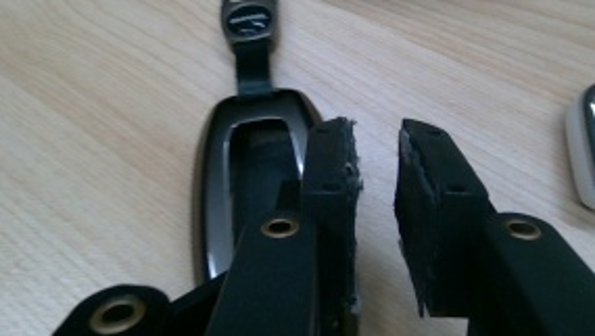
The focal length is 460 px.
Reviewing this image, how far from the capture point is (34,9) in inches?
7.10

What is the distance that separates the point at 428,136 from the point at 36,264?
0.370 ft

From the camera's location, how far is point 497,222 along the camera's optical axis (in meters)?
0.071

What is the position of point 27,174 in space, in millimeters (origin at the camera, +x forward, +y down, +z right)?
(147, 2, -83)

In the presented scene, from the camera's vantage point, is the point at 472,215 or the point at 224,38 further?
the point at 224,38

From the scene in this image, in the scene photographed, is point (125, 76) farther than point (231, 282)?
Yes

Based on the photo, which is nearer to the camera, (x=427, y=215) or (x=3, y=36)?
(x=427, y=215)

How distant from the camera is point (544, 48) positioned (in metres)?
0.151

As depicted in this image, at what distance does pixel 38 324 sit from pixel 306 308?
99 millimetres

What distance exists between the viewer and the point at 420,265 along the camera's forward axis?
3.22 inches

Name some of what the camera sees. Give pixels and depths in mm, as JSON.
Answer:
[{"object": "black key fob", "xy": [241, 151], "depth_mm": 127}]

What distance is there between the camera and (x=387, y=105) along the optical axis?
0.482ft

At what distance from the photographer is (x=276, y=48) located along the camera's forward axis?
0.161 meters

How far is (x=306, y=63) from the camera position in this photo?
0.157m

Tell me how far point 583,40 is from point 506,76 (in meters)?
0.034

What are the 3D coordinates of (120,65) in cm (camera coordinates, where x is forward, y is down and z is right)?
(16.4, -3.6, -6.2)

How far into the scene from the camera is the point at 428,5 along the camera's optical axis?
0.164 meters
